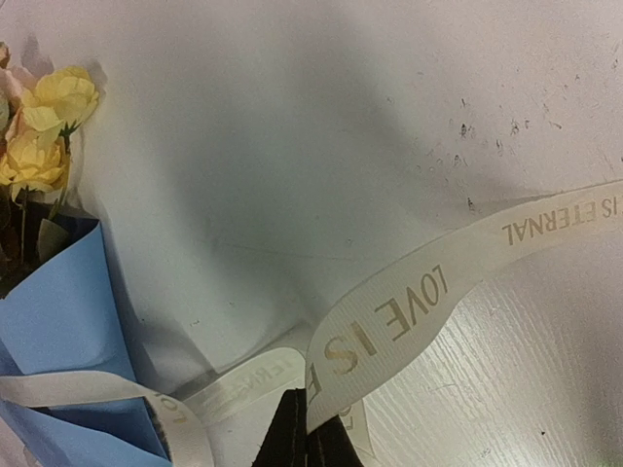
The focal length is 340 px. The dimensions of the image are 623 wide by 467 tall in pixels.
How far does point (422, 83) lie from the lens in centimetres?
13.8

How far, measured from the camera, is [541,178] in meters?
0.130

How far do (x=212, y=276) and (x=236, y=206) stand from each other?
4.0cm

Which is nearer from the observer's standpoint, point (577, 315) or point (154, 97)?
point (577, 315)

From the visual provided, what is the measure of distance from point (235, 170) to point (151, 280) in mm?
84

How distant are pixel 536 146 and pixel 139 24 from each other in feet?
0.771

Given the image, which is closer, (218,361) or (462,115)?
(462,115)

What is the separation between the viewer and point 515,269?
13.8 cm

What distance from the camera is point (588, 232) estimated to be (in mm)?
127

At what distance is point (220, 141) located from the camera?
163 millimetres

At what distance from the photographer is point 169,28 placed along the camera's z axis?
162 mm

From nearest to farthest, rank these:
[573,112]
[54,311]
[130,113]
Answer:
[573,112] → [54,311] → [130,113]

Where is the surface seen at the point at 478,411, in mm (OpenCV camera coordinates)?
(96, 98, 151)

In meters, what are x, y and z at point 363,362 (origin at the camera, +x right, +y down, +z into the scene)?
(0.017, 0.038, 0.092)

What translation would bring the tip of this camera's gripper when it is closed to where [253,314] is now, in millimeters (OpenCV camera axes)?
(-29, -9, 78)

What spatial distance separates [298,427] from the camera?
72mm

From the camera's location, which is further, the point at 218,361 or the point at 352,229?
the point at 218,361

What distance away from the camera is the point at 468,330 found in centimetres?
14.7

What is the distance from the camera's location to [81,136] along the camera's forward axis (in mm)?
184

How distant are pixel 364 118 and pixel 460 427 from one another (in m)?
0.174

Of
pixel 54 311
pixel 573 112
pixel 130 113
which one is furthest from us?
pixel 130 113

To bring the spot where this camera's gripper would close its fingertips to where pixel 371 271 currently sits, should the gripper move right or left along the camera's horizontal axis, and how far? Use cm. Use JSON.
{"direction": "right", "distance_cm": 2.9}

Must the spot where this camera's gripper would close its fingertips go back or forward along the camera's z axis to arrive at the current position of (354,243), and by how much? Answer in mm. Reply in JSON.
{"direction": "forward", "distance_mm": 61}

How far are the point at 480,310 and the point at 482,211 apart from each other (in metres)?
0.048

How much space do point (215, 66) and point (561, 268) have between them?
205 millimetres

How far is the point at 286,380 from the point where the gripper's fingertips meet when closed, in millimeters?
85

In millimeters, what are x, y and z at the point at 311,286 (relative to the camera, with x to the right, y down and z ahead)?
(4, 26, 162)
